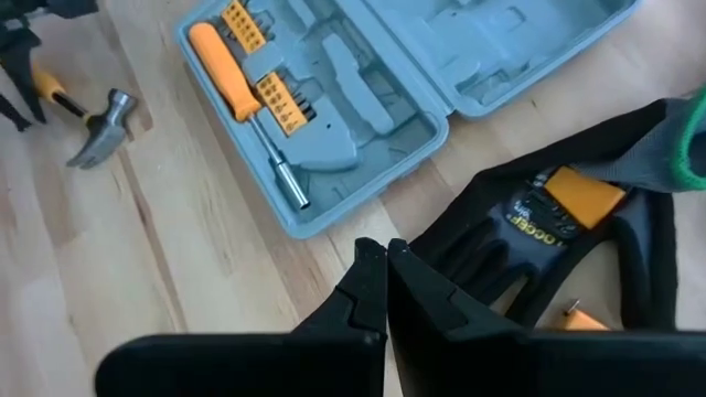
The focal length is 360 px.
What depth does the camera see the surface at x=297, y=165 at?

That's 239 millimetres.

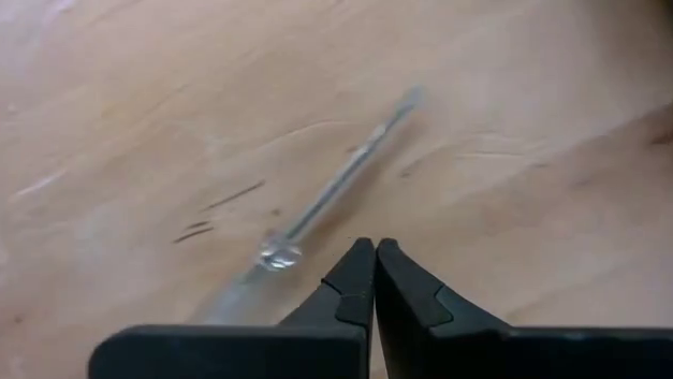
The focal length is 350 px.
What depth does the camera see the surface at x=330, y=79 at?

That's 113 millimetres.

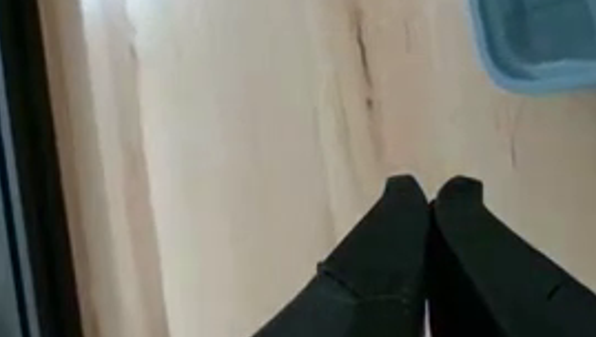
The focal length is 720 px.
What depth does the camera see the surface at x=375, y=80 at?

That's 234 millimetres.

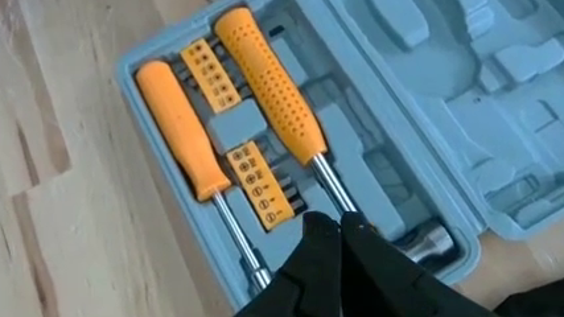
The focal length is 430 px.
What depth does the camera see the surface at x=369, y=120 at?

That's 231 millimetres.

